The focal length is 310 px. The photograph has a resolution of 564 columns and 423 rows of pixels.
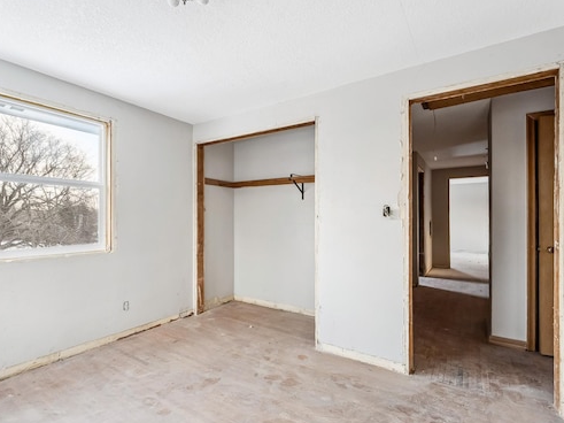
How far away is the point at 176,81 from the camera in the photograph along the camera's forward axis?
2.74 metres

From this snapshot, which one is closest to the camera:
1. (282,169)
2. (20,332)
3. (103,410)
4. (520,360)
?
(103,410)

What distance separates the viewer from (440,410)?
2040 millimetres

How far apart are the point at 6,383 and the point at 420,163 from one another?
271 inches

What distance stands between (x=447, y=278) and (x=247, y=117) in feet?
17.5

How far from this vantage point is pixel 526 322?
3093 mm

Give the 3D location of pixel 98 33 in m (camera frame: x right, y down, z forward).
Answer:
(-1.22, -1.17, 2.00)

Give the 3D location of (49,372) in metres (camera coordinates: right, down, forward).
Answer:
(-1.92, 1.33, 2.35)

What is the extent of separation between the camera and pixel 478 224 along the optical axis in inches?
448

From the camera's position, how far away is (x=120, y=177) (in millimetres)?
3140

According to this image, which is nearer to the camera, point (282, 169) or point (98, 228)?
point (98, 228)

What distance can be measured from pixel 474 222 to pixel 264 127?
35.3ft

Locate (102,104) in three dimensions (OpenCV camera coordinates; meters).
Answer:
(-1.81, -1.08, 3.01)

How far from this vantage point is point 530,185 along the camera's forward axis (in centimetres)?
310

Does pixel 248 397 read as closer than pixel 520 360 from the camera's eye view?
Yes

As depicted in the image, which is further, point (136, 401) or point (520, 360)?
point (520, 360)

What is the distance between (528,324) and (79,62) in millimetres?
4586

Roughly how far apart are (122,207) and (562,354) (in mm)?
3783

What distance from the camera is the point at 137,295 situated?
3.29 meters

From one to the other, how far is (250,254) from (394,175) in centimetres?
255

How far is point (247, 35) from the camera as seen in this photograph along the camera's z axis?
2.10m

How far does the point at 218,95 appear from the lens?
3.11 metres

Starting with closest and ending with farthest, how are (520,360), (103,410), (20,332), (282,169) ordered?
(103,410), (20,332), (520,360), (282,169)
